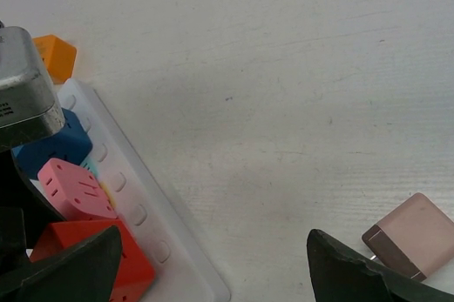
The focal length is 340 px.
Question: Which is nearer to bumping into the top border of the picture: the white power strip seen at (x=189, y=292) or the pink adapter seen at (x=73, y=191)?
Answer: The pink adapter

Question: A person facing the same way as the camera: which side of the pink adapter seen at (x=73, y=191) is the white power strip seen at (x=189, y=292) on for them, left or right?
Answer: Right

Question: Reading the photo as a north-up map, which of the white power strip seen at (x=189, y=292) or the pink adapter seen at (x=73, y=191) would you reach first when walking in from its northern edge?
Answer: The pink adapter

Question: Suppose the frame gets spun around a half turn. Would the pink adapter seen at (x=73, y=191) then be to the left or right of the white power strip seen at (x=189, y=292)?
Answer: Right

